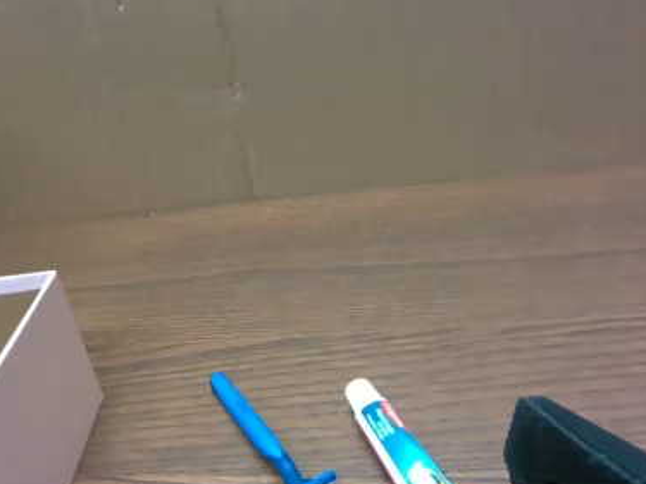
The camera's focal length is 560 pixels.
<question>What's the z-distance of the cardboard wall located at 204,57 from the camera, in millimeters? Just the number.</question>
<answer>561</answer>
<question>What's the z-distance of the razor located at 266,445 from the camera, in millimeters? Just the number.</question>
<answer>306</answer>
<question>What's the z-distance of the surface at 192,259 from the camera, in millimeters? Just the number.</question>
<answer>531</answer>
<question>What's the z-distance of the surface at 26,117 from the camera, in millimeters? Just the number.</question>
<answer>584</answer>
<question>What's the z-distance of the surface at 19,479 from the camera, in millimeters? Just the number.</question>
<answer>252</answer>
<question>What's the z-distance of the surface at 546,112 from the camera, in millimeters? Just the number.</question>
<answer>600</answer>
